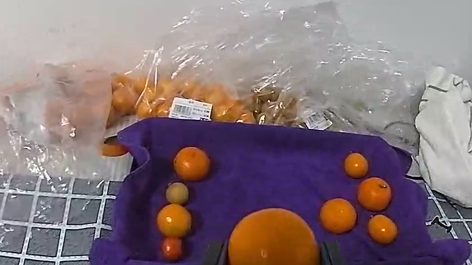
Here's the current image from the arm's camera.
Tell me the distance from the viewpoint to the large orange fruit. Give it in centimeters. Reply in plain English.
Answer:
The scene depth at the large orange fruit is 10.4 cm.
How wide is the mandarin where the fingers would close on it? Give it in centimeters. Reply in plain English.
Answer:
In reality, the mandarin is 4.3 cm wide.
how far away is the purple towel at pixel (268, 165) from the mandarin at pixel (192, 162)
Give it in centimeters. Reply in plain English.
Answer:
The distance of the mandarin from the purple towel is about 10.3 cm.
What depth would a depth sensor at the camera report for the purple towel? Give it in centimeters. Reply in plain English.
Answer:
The estimated depth of the purple towel from the camera is 44.0 cm.
